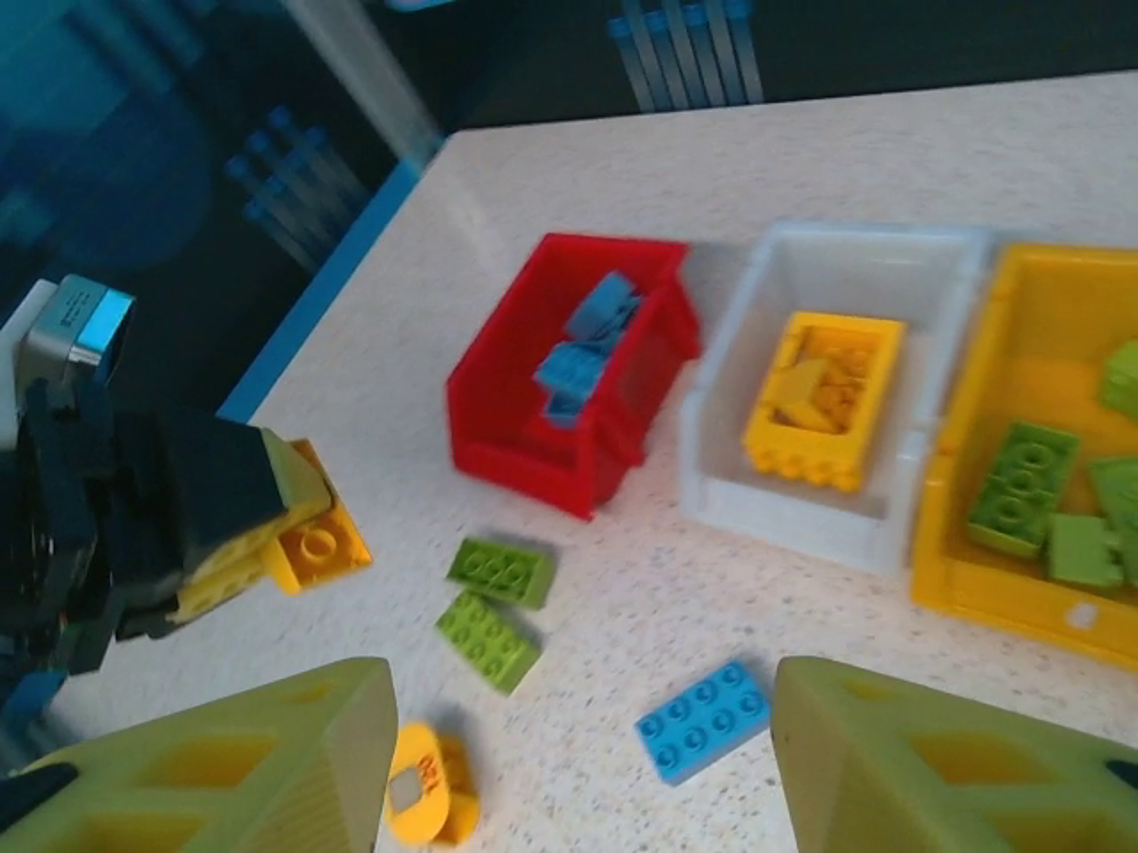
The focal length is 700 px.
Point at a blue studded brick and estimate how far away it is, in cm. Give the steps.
Pixel: (708, 720)
Edge pixels: (650, 756), (761, 686)
Size in the image = √((761 - 650)² + (756 - 686)²) = 131 px
Actual size ≈ 6.4 cm
Depth = focal length × actual size / size in the image = 700 × 6.4 / 131 = 34.2 cm
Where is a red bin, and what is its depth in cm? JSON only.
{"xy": [534, 418], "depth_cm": 51.9}
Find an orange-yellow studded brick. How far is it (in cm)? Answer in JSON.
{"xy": [324, 544], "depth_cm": 27.1}
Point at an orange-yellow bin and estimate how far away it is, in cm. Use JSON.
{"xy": [969, 587], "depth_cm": 30.5}
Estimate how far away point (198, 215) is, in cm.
68.2
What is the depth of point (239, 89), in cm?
69.2
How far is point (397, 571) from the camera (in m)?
0.498
